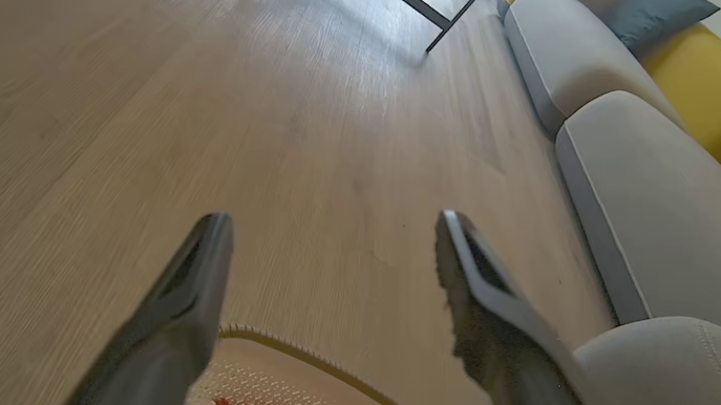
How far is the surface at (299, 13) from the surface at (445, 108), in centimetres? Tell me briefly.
The real-world distance between the surface at (299, 13) and the surface at (445, 108) is approximately 50.8cm.
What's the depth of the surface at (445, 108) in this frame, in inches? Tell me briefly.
The surface at (445, 108) has a depth from the camera of 59.7in.
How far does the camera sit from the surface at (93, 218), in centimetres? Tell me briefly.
The surface at (93, 218) sits 63.6cm from the camera.
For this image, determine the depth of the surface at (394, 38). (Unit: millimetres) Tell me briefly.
The surface at (394, 38) lies at roughly 1633mm from the camera.
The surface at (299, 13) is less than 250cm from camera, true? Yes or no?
yes
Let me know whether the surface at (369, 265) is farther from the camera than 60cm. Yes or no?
yes
